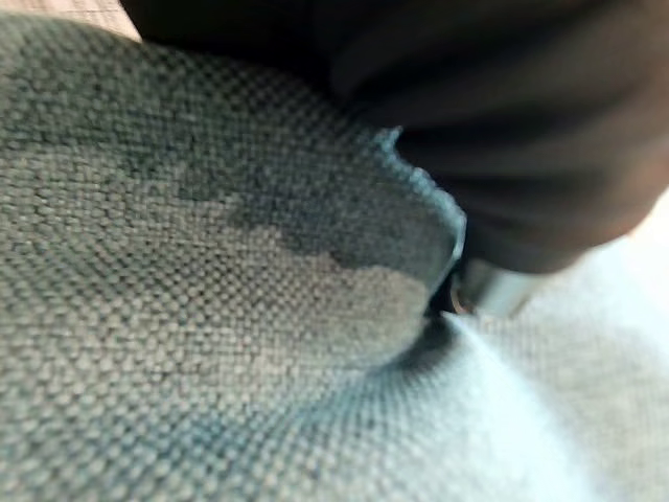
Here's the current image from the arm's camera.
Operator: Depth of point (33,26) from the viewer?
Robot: 7.2cm
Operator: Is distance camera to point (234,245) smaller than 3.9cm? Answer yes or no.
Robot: no
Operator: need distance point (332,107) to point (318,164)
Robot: 1.4cm
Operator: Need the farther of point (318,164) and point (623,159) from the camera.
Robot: point (318,164)
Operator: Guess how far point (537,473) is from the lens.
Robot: 8.1cm
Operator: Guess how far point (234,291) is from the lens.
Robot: 7.6cm
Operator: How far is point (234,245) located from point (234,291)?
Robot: 1.1cm
